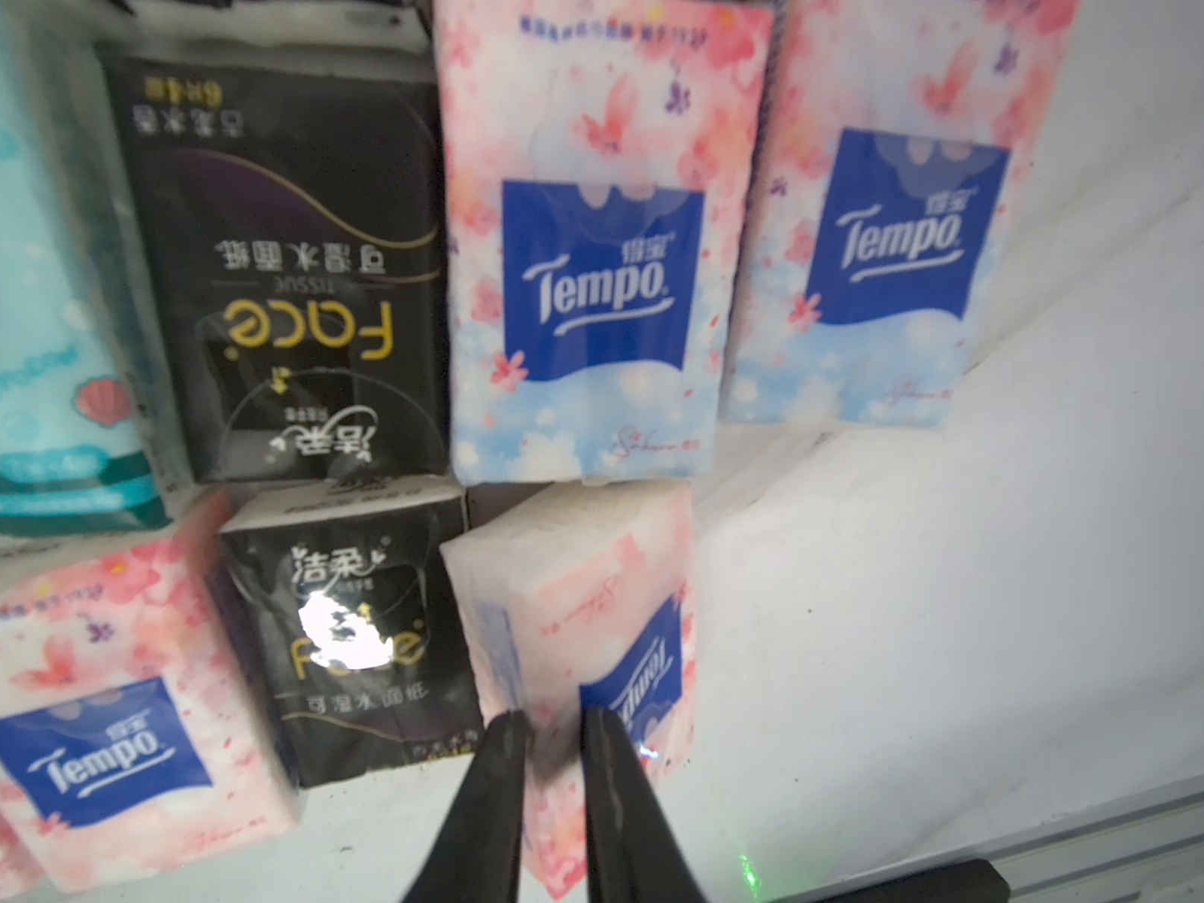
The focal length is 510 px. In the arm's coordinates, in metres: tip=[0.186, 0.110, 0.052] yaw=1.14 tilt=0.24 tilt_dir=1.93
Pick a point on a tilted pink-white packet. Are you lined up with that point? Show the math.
Tilted pink-white packet: at (581, 594)
Going straight down, the gripper lands at: (560, 742)
Gap right in the picture: about 0.004 m
Gap up in the picture: about 0.028 m
Picture right, in the arm's axes = (cos(yaw), sin(yaw)) = (cos(1.14), sin(1.14)) = (0.418, 0.909)
Picture up, in the arm's axes = (-sin(yaw), cos(yaw)) = (-0.909, 0.418)
Move = gap right * picture right + gap up * picture up = 0.004 * (0.418, 0.909) + 0.028 * (-0.909, 0.418) = (-0.024, 0.015) m
Target = tip + move = (0.186, 0.110) + (-0.024, 0.015) = (0.162, 0.125) m
Length of the move = sqrt((-0.024)^2 + 0.015^2) = 0.028 m
Lined up (within 0.02 m)? 0.028 >= 0.02, so no
